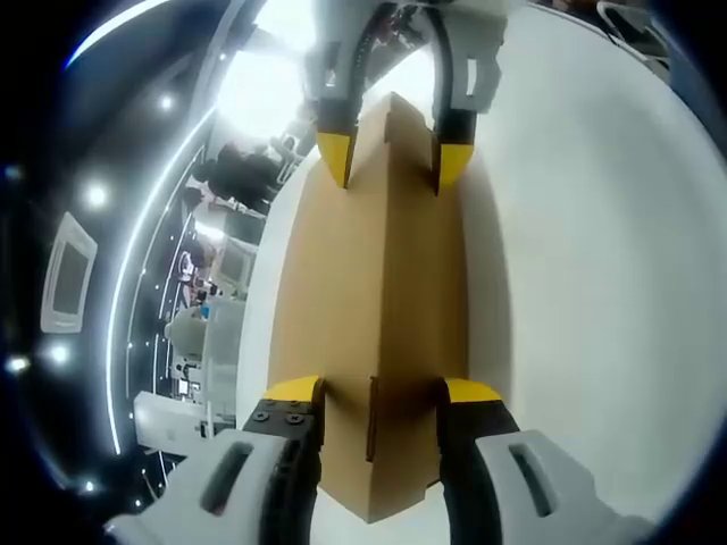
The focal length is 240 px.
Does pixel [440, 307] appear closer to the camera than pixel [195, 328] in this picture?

Yes.

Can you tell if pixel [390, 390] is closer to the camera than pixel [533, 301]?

Yes.

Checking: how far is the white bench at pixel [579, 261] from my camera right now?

About 11.2 cm.

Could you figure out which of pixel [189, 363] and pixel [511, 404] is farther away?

Pixel [189, 363].

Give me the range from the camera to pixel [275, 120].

About 361.3 cm.

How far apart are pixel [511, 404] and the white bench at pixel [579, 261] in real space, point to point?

About 10.3 cm.

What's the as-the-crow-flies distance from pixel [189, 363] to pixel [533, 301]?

About 615.5 cm.

